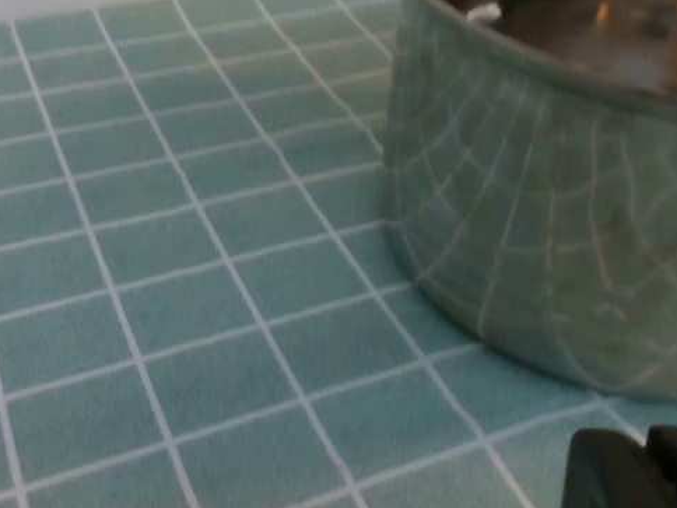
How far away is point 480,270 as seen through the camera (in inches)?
12.38

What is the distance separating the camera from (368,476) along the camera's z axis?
11.31 inches

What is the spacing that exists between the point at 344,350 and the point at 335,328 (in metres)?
0.013

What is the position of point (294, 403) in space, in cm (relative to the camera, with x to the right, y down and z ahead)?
(-1.6, 5.5, 31.0)

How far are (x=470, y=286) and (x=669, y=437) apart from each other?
0.706 ft

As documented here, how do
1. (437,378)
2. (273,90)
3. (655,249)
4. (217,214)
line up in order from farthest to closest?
(273,90), (217,214), (437,378), (655,249)

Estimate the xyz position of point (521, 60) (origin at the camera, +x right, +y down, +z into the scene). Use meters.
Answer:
(0.054, -0.057, 0.257)

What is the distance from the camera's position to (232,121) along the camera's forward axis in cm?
45.8

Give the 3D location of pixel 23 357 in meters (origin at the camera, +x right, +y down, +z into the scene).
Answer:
(-0.120, 0.040, 0.318)

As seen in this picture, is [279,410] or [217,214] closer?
[279,410]

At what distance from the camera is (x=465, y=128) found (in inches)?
11.53

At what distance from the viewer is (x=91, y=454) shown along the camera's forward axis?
28.6 centimetres

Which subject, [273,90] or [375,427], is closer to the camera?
[375,427]

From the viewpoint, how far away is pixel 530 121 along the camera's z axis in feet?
0.878

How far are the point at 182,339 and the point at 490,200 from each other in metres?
0.130

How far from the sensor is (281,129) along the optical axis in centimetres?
45.4

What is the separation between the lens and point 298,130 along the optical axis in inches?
17.91

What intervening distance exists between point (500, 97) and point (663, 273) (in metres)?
0.076

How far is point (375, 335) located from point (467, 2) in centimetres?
16.9

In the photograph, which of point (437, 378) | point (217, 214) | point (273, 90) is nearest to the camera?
point (437, 378)

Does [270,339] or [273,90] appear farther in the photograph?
[273,90]

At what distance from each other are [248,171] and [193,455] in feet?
0.572

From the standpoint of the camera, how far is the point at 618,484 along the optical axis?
0.093 metres
